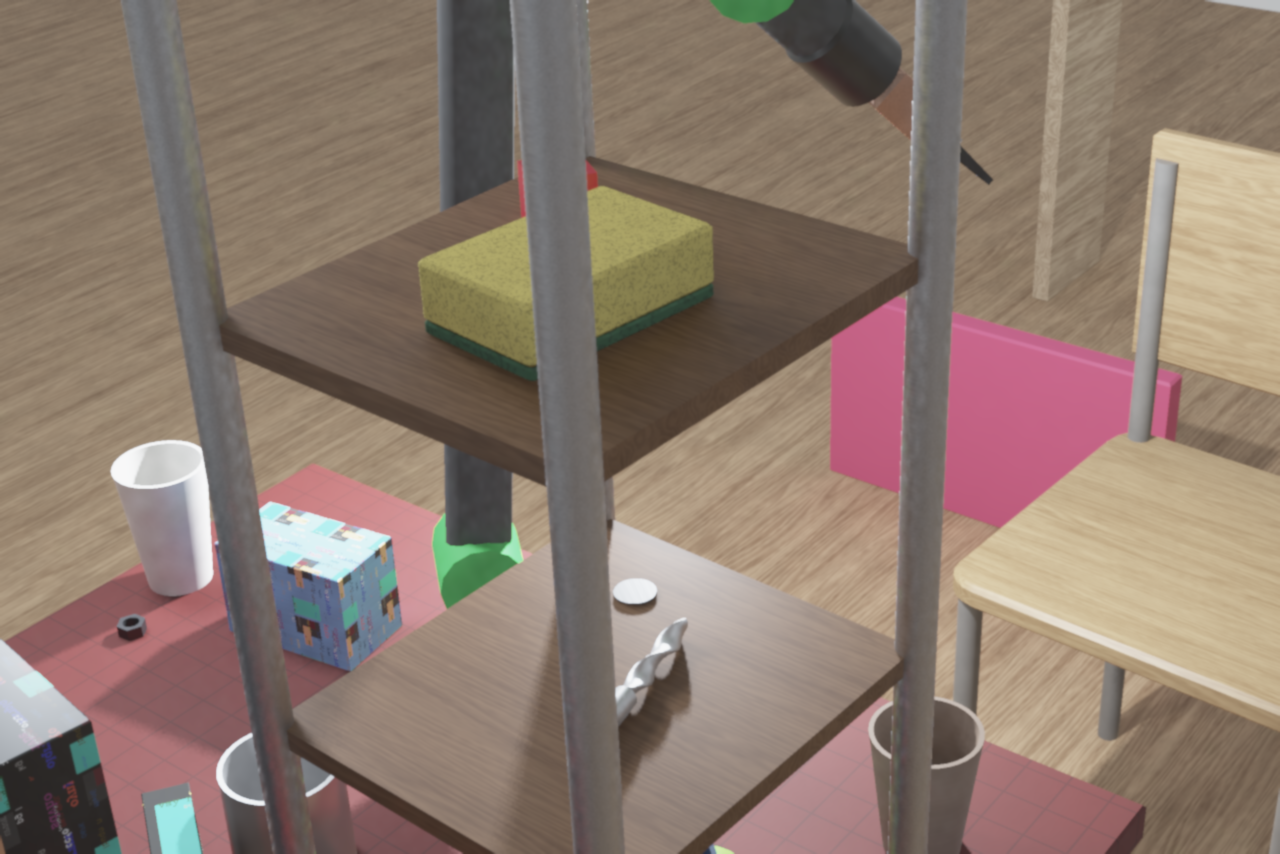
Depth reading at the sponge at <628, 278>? ~0.79 metres
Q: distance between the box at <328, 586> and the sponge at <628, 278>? ~0.63 metres
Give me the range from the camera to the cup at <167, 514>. ~1.44 metres
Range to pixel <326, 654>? ~1.39 metres
